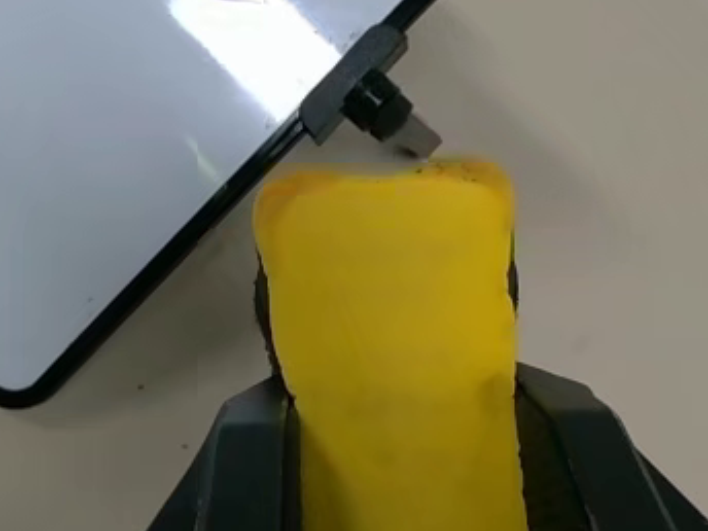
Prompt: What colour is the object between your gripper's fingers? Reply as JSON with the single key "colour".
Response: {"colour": "yellow"}

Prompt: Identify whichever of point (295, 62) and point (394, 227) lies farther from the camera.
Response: point (295, 62)

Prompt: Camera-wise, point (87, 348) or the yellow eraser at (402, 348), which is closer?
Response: the yellow eraser at (402, 348)

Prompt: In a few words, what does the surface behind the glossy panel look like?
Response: A plain, pale beige surface

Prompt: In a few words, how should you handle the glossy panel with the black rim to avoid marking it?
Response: Hold it by the rim

